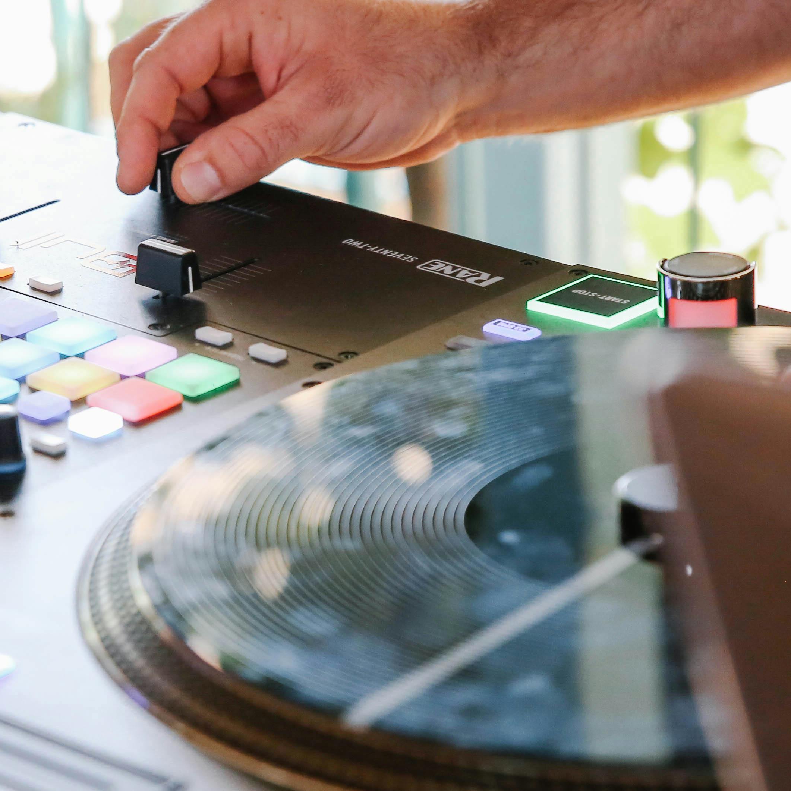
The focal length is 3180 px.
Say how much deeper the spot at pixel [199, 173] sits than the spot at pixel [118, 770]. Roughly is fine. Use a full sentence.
Along the optical axis, the spot at pixel [199, 173] is offset behind the spot at pixel [118, 770] by 9 inches.
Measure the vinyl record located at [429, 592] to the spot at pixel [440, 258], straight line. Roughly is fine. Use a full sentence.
Going straight from the vinyl record located at [429, 592] to the spot at pixel [440, 258] covers 8 inches.
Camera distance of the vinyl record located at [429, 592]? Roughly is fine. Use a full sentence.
Seen from the camera, the vinyl record located at [429, 592] lies at a depth of 23 inches.
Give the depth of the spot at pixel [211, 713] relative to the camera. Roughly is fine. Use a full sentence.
The camera sees the spot at pixel [211, 713] at a depth of 23 inches.
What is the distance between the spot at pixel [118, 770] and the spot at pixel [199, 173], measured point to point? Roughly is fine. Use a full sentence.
As the crow flies, the spot at pixel [118, 770] to the spot at pixel [199, 173] is 10 inches.
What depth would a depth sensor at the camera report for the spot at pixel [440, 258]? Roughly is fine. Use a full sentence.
The spot at pixel [440, 258] has a depth from the camera of 30 inches.
